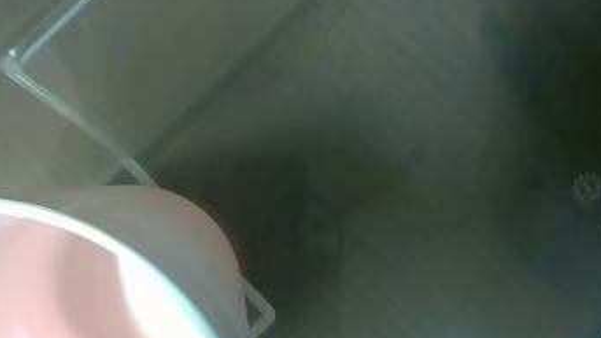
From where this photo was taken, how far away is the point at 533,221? The point at 533,221 appears at a camera distance of 18.8 centimetres.
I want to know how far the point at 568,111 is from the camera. The point at 568,111 lies at roughly 19.0 centimetres from the camera.
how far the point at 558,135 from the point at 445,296 Taking depth into account, the point at 558,135 and the point at 445,296 are 6.2 centimetres apart.
